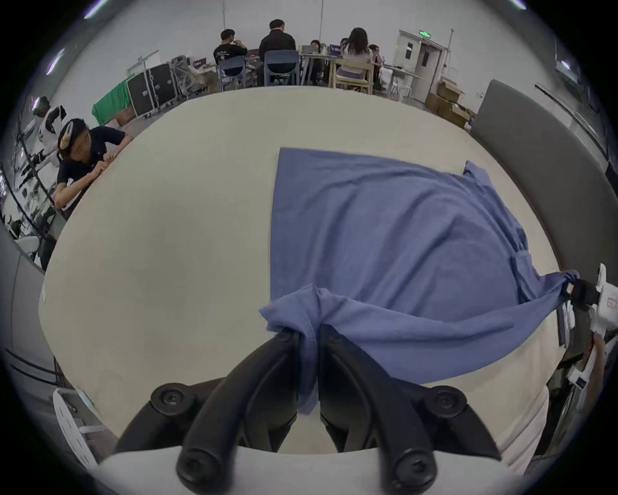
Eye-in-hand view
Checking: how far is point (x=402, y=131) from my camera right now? Around 49.3 centimetres
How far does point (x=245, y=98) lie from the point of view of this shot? Around 66.1 centimetres
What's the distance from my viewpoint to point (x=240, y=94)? Around 71.9 centimetres
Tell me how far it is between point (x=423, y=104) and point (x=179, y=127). Around 646.0 centimetres
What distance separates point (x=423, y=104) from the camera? Around 370.1 centimetres
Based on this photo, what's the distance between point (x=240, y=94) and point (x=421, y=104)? Around 593.9 centimetres
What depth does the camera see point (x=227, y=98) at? Around 70.2 centimetres
